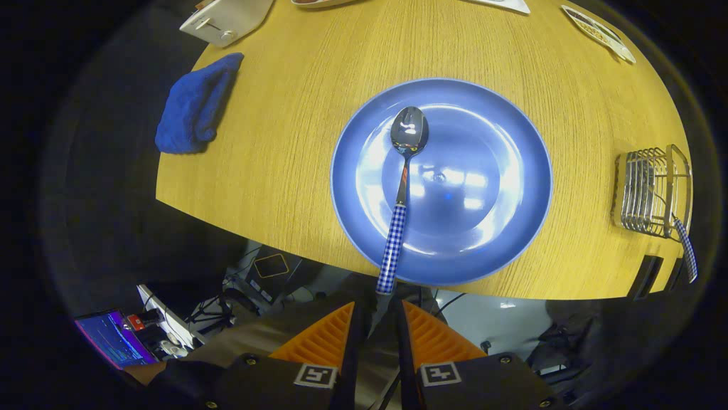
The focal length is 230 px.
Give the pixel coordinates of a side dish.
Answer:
[597, 30]

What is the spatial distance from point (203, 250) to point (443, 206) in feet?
4.253

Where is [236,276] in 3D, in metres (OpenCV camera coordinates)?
(-0.934, 0.575, 1.433)

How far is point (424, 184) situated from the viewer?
22.3cm

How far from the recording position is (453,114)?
208 mm

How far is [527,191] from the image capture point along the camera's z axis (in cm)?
18.5

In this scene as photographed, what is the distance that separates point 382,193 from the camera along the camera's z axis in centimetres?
23.4

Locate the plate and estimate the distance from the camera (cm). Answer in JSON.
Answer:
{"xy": [489, 233], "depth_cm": 20.2}

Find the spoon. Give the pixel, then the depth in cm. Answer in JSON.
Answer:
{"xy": [402, 184], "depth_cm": 22.3}

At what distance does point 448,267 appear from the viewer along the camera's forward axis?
206 mm

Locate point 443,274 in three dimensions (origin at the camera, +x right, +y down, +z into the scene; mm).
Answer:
(75, 75, 203)

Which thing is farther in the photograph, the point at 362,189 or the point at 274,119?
the point at 274,119

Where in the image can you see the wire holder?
(652,190)

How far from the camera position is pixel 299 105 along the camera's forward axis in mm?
272

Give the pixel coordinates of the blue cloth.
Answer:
(194,102)

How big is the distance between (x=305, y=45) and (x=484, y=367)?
0.435 m

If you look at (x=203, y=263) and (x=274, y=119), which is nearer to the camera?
(x=274, y=119)

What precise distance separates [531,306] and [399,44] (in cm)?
125.3

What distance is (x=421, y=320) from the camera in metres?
0.112

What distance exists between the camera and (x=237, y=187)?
306 millimetres

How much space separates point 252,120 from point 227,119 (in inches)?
2.85

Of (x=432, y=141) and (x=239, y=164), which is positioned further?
(x=239, y=164)
